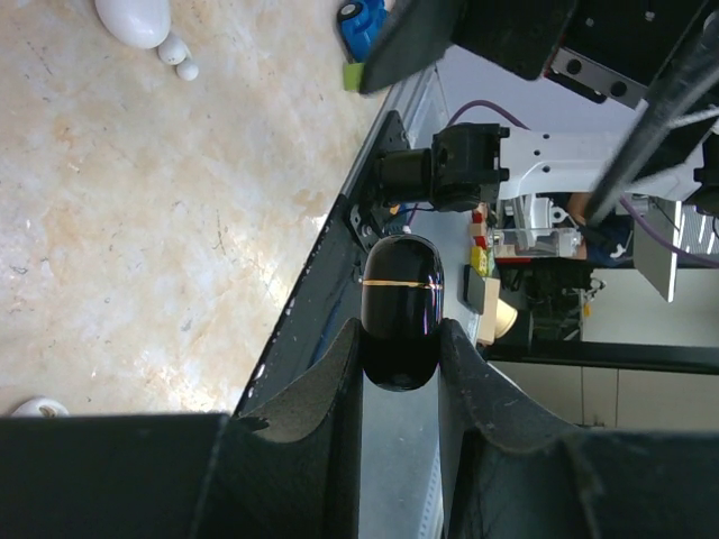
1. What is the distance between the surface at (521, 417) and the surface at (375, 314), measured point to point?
0.054 m
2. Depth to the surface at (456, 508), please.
0.094 m
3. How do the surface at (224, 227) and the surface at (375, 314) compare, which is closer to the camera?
the surface at (375, 314)
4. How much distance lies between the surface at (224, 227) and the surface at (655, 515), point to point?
0.352 m
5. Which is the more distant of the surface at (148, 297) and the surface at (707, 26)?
the surface at (148, 297)
